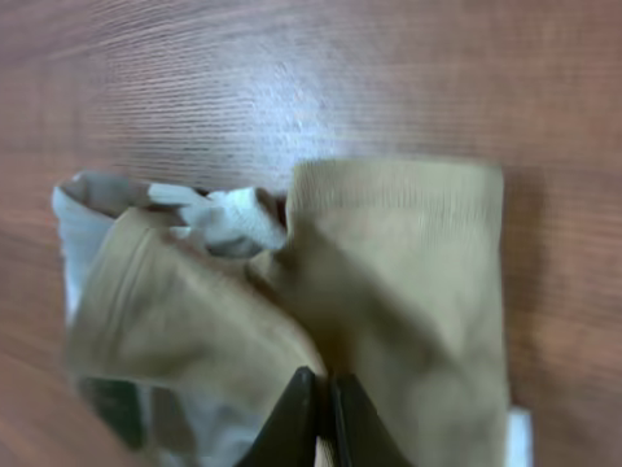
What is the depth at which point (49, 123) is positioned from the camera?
0.239 metres

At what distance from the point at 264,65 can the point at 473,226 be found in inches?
3.88

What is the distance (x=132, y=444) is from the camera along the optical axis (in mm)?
175

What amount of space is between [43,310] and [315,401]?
23.3 centimetres

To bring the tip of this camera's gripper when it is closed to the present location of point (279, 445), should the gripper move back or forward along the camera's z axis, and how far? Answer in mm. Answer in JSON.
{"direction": "back", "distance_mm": 35}

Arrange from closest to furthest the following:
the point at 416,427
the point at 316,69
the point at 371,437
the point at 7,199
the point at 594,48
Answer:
the point at 371,437 → the point at 594,48 → the point at 416,427 → the point at 316,69 → the point at 7,199

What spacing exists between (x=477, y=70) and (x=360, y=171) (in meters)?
0.044

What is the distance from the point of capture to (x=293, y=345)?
12.1 centimetres

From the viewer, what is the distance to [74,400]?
24.2cm

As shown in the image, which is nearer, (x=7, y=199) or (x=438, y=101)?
(x=438, y=101)

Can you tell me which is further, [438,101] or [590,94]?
[438,101]

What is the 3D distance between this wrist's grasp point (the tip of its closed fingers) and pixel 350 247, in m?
0.046

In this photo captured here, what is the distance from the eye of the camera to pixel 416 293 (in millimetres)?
119

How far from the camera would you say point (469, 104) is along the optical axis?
0.396 ft

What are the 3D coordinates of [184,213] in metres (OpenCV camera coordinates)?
(-0.052, -0.008, 0.176)

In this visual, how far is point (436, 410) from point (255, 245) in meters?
0.082

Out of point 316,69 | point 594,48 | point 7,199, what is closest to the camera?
point 594,48

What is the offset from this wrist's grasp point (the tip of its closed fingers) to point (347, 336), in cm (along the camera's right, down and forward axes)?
(0.7, -0.2, 3.7)

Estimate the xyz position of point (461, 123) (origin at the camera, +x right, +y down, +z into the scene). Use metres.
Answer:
(0.045, -0.033, 0.122)

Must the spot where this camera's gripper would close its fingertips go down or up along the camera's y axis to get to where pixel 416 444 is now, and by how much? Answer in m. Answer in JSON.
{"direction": "down", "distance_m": 0.029}

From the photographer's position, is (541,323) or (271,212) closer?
(541,323)

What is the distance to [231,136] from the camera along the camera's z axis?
170mm

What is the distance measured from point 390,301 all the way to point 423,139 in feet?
0.167

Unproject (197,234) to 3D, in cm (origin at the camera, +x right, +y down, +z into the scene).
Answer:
(-4.5, 0.0, 16.9)

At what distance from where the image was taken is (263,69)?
0.159 m

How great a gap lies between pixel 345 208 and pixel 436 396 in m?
0.062

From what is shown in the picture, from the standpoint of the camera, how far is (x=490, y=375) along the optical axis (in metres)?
0.116
